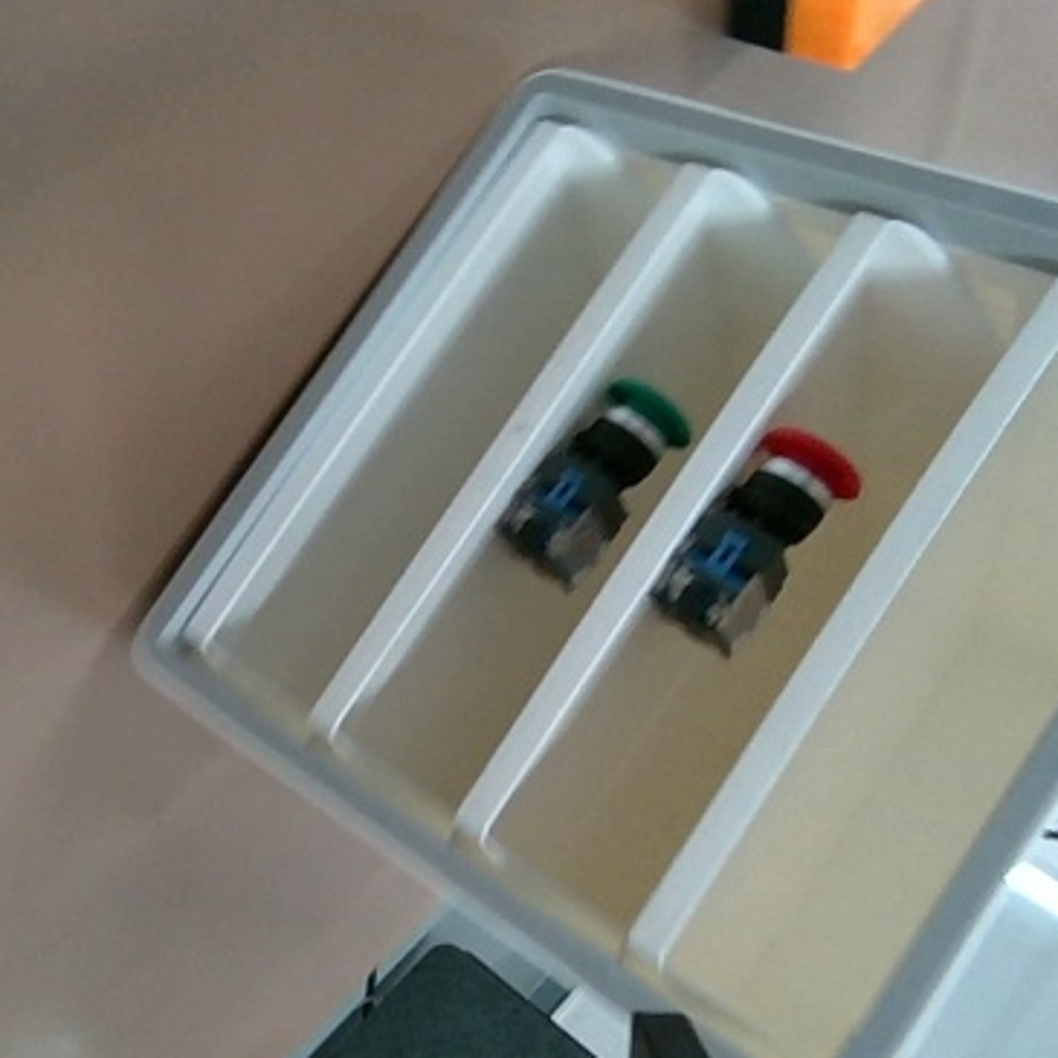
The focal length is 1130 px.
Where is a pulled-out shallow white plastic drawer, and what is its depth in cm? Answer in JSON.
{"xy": [760, 839], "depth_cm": 33.5}
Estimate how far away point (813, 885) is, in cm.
33.4
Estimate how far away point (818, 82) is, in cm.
62.1
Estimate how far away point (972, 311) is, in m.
0.385
